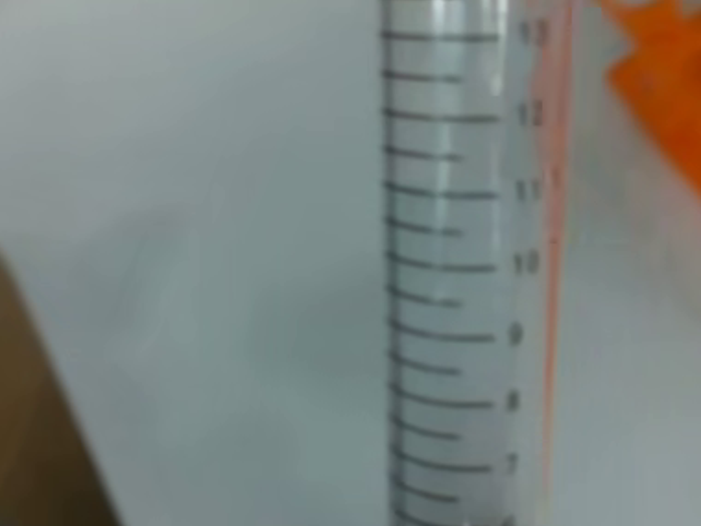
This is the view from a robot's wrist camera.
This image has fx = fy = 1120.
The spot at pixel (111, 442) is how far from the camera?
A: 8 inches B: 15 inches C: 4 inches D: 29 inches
B: 15 inches
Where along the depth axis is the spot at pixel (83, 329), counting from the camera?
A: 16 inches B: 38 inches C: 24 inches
A: 16 inches
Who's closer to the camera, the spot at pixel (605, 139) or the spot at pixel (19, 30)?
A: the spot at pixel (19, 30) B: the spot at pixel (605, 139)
B: the spot at pixel (605, 139)
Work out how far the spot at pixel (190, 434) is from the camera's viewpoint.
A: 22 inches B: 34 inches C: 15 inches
C: 15 inches
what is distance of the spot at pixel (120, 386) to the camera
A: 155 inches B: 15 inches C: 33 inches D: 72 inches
B: 15 inches
